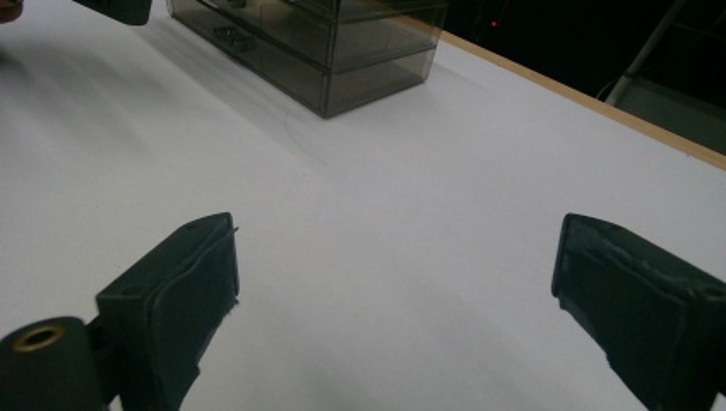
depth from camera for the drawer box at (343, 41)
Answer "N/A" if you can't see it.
About 24.5 centimeters
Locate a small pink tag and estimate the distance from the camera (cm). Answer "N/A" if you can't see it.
N/A
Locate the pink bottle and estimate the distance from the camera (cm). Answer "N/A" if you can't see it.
N/A
